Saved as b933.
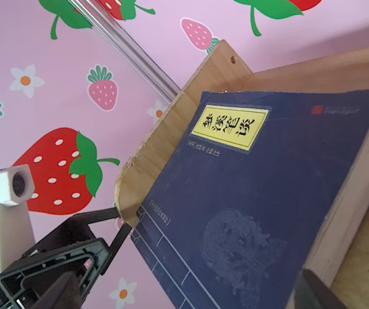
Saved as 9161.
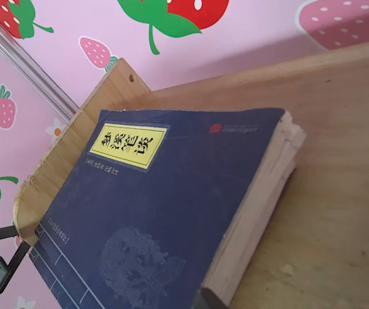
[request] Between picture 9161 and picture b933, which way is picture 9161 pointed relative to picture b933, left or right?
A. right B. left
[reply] A
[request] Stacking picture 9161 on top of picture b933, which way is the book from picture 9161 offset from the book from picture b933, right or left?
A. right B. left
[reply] B
